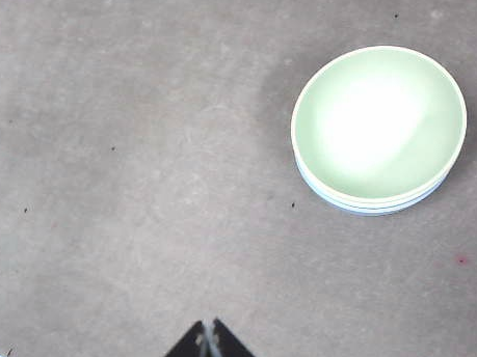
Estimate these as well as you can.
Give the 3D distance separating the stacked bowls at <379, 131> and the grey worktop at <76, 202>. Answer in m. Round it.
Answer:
0.32 meters.
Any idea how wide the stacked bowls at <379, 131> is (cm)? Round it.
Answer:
14 centimeters.
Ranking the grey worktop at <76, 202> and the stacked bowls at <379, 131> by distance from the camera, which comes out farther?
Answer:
The grey worktop.
